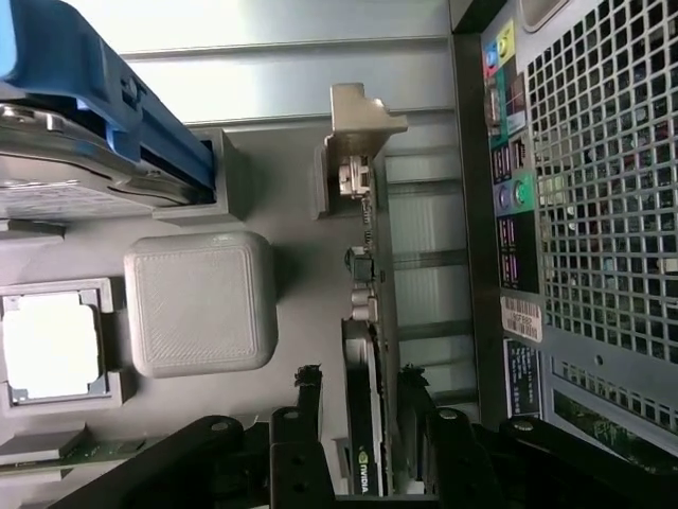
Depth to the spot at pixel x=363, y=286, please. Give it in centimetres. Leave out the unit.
15.8

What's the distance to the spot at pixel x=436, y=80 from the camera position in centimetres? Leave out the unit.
22.9

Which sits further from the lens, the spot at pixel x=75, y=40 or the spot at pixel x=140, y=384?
spot at pixel x=140, y=384

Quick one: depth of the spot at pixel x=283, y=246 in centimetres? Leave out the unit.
22.1

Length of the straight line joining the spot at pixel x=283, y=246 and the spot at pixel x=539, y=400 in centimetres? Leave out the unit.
15.9

